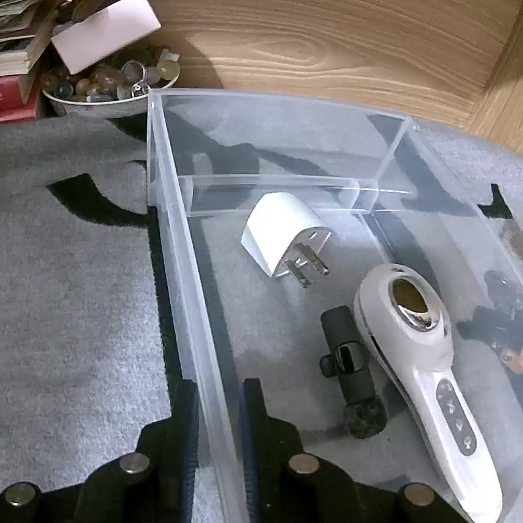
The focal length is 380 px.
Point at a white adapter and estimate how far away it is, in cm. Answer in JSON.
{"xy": [285, 237], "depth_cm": 17.7}
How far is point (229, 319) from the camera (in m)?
0.186
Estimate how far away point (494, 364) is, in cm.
16.7
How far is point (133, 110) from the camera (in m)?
0.228
